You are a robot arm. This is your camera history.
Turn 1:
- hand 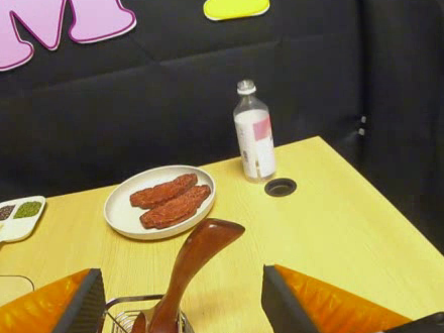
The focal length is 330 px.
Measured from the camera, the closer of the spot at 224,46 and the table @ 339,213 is the table @ 339,213.
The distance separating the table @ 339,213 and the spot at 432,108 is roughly 457 millimeters.
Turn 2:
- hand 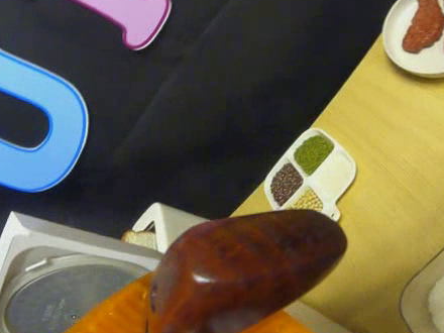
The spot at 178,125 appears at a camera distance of 598 millimeters.
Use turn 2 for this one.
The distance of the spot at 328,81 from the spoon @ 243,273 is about 654 millimeters.
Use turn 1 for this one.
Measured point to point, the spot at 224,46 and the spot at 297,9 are 223 millimeters apart.
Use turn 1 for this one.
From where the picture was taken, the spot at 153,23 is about 628 millimeters away.
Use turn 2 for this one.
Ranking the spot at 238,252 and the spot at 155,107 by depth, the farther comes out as the spot at 155,107.
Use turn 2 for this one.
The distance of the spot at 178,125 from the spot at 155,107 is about 59 millimeters.
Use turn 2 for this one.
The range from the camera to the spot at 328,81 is 635 millimeters.
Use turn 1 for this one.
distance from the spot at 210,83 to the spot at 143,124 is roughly 195 millimeters
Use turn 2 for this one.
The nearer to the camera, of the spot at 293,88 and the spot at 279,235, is the spot at 279,235.
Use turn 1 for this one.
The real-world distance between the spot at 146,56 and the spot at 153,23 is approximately 88 millimeters.
